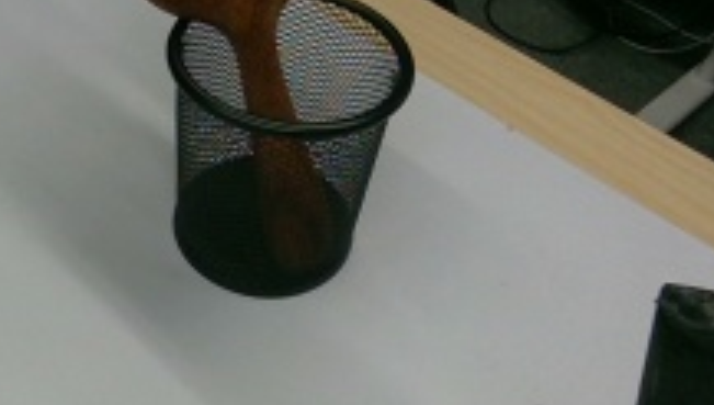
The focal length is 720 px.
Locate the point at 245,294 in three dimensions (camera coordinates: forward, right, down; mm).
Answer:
(302, -48, 39)

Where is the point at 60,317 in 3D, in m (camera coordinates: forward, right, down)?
(0.276, -0.121, 0.047)

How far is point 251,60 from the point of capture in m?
0.275

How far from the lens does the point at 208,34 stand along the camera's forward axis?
11.19 inches

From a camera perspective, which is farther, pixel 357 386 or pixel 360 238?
pixel 360 238

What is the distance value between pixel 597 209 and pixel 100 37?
0.933 feet

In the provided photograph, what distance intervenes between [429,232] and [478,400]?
0.087 meters

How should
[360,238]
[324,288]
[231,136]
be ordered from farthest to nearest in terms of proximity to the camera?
[360,238] → [324,288] → [231,136]

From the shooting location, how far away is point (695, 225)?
0.425 m

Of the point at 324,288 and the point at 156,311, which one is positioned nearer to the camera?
the point at 156,311

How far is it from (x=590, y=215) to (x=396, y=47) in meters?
0.156

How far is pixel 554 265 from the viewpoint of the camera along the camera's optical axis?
1.150 feet

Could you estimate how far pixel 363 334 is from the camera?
30.2cm

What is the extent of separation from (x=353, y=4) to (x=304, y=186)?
7.9 cm

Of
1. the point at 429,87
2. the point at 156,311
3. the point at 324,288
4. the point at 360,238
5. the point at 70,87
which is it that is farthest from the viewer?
the point at 429,87

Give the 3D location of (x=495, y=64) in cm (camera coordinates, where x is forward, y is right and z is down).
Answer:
(49.2, 8.6, -8.8)

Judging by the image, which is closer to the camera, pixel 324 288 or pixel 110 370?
pixel 110 370

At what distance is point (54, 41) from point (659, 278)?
33.8 cm

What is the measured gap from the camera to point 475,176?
1.259ft

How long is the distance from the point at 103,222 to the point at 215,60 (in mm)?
90

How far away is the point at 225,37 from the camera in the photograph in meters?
0.272

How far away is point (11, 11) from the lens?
407mm

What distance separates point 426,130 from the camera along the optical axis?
1.318 feet
